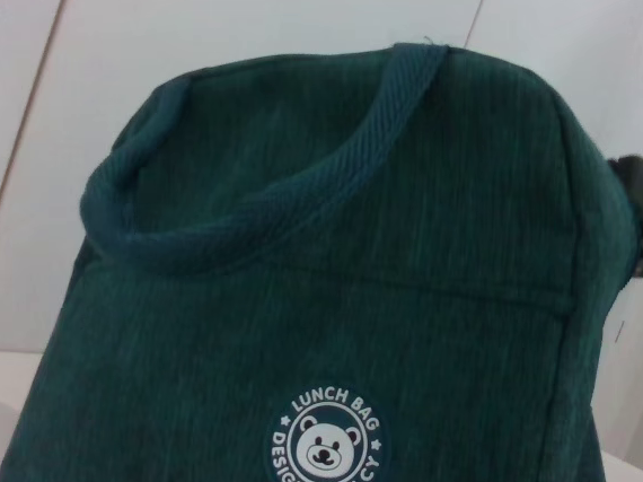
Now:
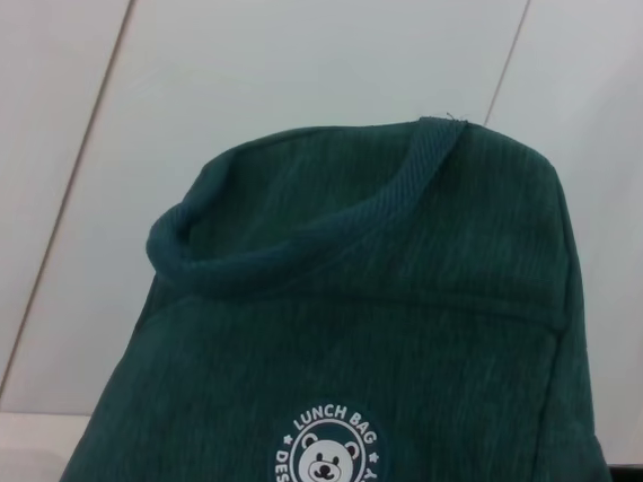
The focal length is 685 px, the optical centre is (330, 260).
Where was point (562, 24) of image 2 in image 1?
out of view
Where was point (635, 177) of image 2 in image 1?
[611, 121]
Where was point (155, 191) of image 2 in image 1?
[117, 117]
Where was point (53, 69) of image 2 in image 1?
out of view
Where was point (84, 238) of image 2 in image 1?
[43, 165]
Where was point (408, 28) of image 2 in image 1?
out of view
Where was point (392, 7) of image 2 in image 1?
out of view
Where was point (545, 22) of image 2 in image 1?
out of view
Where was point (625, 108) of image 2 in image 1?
[603, 50]
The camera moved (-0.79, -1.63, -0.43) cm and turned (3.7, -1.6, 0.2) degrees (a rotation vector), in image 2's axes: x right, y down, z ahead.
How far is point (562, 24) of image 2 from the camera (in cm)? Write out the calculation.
Match in image 1: out of view, so can't triangulate
Depth by eye ≈ 70.9 cm
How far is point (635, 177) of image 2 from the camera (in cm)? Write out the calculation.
Match in image 1: (611, 121)
Lens distortion: small
With the camera's turn undone = (611, 121) rotated by (-3.7, 1.6, -0.2) degrees = (630, 164)
Parallax in y = 164 − 177 = -13 px
Pixels from centre = 164 − 260 = -96 px
Depth = (focal length × move down − pixels from centre × move ahead) ÷ parallax = (685 × (-1.63) − (-96) × (-0.43)) ÷ (-13) = (-1116.55 − 41.28) ÷ (-13) = -1157.83 ÷ (-13) = 89.1 cm
